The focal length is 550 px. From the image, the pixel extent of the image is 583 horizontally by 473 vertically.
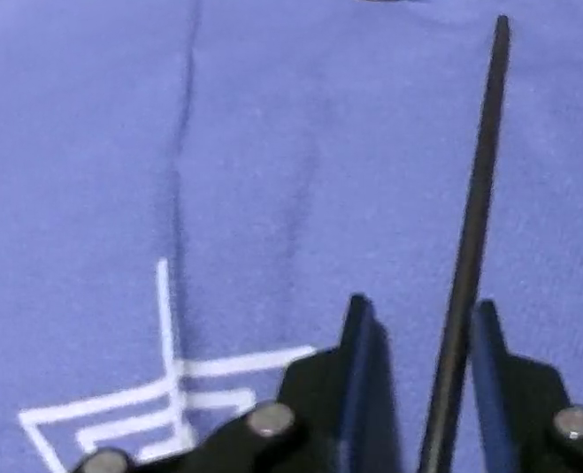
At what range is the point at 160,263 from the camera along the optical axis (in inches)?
5.94

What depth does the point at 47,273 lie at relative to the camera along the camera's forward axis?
156 millimetres

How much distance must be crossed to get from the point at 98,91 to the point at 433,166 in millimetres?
137

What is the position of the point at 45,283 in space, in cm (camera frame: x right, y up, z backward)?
(-7.5, -1.5, -15.3)

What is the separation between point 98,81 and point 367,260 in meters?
0.141

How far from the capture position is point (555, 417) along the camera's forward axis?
75 mm

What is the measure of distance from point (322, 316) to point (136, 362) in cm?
5.0

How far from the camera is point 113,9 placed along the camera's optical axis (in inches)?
9.91

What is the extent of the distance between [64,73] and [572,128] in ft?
0.680

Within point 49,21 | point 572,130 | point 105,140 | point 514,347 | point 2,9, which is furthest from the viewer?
point 2,9

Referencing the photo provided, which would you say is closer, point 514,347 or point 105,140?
point 514,347

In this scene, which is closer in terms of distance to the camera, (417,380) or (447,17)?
(417,380)

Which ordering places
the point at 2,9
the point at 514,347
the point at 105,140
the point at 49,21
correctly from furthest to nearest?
the point at 2,9
the point at 49,21
the point at 105,140
the point at 514,347

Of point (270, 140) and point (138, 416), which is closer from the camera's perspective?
point (138, 416)

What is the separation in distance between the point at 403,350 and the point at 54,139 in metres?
0.150

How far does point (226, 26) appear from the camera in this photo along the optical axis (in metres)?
0.220

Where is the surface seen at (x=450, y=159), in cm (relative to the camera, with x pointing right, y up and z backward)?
(4.7, 2.3, -15.7)

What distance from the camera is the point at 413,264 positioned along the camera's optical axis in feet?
0.451

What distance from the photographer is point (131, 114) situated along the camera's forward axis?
19.3 centimetres

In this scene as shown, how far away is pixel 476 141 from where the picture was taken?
0.524 ft

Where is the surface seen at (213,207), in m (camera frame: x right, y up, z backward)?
(-0.023, 0.008, -0.160)

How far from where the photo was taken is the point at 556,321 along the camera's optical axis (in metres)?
0.121

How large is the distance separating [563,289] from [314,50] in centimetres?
12.8
